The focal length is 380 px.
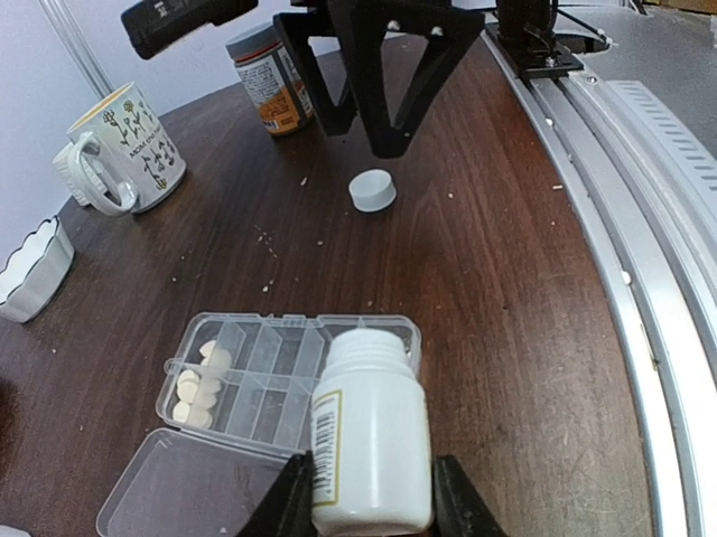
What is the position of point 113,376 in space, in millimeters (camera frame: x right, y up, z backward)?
(-175, -66, -213)

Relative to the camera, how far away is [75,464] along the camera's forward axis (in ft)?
0.570

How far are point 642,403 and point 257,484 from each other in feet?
0.554

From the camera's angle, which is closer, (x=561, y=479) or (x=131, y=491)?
(x=561, y=479)

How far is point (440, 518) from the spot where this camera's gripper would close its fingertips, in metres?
0.024

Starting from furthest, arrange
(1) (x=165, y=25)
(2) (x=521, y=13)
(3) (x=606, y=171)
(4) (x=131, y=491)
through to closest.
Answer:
(2) (x=521, y=13) → (3) (x=606, y=171) → (4) (x=131, y=491) → (1) (x=165, y=25)

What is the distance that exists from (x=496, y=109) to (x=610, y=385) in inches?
9.49

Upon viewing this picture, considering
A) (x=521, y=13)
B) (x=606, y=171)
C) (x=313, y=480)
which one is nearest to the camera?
(x=313, y=480)

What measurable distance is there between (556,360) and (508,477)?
0.176 feet

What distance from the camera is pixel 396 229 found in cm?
22.2

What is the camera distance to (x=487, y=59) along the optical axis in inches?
14.03

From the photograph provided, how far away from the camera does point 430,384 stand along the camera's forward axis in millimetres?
157

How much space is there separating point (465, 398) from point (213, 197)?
0.275 metres

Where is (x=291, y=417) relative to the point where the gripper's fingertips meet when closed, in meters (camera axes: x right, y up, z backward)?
(-0.036, -0.010, -0.069)

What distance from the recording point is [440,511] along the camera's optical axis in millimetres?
74

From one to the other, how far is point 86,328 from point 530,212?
34.5cm

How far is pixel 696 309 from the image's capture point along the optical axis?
13.4cm

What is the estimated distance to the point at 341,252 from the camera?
8.79 inches

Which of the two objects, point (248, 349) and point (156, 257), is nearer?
point (248, 349)

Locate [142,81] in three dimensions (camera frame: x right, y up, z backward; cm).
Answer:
(-47.2, 41.6, -61.6)

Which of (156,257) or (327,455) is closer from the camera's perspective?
(327,455)

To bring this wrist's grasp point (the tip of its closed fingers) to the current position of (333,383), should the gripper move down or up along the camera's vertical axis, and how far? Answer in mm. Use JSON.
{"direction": "up", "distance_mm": 26}

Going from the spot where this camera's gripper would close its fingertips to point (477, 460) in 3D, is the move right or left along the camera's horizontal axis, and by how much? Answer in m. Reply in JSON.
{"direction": "right", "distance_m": 0.041}

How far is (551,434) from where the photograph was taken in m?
0.128

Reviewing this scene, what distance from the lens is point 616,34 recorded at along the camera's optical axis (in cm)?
34.3

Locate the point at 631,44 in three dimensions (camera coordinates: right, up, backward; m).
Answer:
(0.318, 0.286, -0.319)

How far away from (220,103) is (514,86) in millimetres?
436
